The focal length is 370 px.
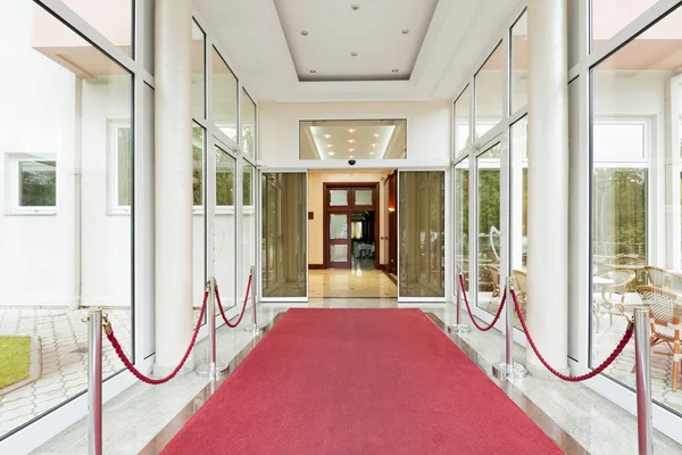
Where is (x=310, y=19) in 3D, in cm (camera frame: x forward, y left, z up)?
(514, 42, 289)

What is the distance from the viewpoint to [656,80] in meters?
2.68

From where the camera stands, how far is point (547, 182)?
10.9ft

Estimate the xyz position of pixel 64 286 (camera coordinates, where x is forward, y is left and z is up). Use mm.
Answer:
(2900, 2172, -459)

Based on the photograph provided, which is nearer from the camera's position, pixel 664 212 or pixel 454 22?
pixel 664 212

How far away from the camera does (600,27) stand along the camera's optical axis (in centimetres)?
314

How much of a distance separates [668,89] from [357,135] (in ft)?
18.0

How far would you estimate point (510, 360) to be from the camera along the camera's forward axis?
338 centimetres

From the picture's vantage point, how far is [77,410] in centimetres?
259

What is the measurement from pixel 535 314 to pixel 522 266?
122 centimetres

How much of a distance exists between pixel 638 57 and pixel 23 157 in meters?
4.37

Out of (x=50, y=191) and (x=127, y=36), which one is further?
(x=127, y=36)

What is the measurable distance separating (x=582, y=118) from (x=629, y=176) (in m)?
0.65

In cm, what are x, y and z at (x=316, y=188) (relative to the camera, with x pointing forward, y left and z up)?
(1345, 89, 143)

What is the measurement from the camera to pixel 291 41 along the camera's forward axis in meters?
5.70

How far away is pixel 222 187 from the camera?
539cm

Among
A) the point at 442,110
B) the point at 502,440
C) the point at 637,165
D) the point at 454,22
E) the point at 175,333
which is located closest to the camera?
the point at 502,440

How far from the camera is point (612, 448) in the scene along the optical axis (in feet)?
7.36

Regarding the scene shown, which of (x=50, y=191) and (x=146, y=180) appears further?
(x=146, y=180)

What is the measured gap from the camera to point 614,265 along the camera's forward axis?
3053 mm

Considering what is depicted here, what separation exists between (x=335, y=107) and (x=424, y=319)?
173 inches

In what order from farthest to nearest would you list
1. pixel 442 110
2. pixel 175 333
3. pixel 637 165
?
pixel 442 110, pixel 175 333, pixel 637 165

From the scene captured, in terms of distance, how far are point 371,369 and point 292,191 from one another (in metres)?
4.61
